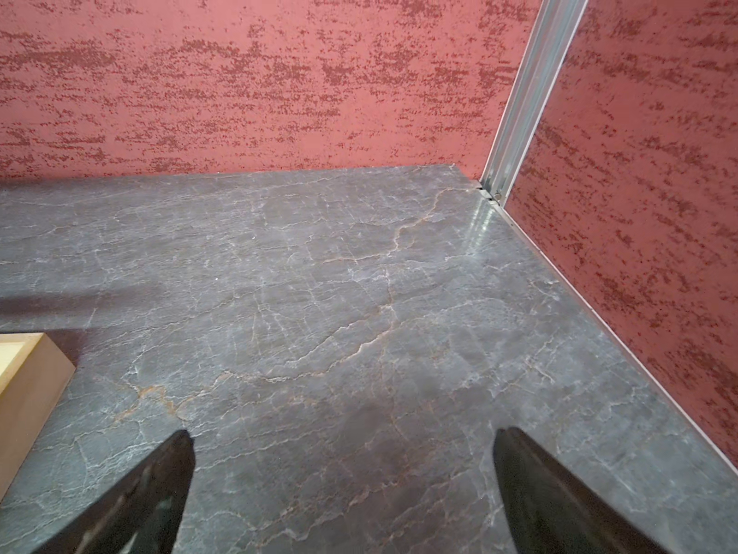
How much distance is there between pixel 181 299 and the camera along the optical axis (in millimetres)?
251

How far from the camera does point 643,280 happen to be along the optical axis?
0.316 meters

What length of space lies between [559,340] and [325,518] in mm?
217

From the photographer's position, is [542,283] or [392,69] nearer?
[542,283]

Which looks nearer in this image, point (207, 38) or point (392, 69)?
point (207, 38)

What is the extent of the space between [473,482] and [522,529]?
0.364 feet

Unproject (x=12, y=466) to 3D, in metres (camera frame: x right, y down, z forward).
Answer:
(-0.192, 0.095, 0.152)

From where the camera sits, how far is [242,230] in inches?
12.70

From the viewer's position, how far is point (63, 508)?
5.86 inches

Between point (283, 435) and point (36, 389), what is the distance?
0.147 m

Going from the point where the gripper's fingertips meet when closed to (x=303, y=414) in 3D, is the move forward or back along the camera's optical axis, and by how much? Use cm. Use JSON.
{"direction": "forward", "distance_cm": 10.4}

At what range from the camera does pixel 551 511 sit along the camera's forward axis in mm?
77

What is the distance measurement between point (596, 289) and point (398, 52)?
337mm

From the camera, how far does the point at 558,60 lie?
0.382 m

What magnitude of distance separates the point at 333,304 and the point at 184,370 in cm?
12.0

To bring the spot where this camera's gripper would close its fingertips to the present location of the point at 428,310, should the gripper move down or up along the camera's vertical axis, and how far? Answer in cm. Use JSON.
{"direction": "up", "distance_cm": 2.2}

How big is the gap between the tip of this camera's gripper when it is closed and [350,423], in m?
0.111

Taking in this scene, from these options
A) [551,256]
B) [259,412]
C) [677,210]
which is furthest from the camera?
[551,256]

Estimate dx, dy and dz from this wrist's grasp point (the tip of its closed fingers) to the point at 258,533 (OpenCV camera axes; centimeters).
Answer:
(-5.0, 7.3, 6.0)

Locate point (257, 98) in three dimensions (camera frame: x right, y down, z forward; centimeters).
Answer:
(-13.7, -20.3, 36.4)

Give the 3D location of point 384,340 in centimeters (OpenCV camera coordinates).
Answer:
(1.1, 4.6, 24.8)

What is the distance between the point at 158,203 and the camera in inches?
13.40

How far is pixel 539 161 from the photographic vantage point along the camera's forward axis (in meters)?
0.427

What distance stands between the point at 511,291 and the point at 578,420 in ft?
0.365

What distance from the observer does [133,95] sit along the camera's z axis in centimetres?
33.2

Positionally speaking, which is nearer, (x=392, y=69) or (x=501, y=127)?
(x=392, y=69)

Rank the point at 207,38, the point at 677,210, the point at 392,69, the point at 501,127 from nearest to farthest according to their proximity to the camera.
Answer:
1. the point at 677,210
2. the point at 207,38
3. the point at 392,69
4. the point at 501,127
